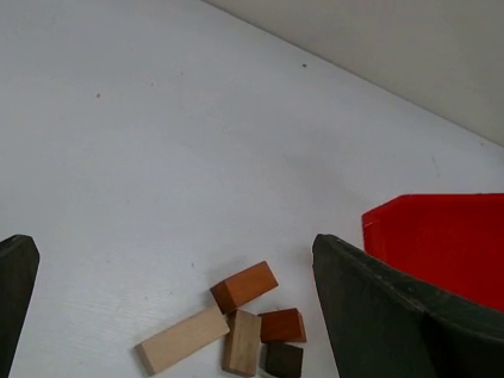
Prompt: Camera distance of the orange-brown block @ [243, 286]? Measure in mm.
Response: 463 millimeters

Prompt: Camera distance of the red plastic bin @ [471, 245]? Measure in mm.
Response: 423 millimeters

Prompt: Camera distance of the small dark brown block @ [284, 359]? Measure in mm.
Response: 458 millimeters

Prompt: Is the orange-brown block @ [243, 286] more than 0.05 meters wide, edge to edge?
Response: nope

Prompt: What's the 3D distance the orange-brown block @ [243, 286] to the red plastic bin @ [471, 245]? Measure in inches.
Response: 8.4 inches

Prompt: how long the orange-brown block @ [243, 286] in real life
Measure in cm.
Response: 6.4 centimeters

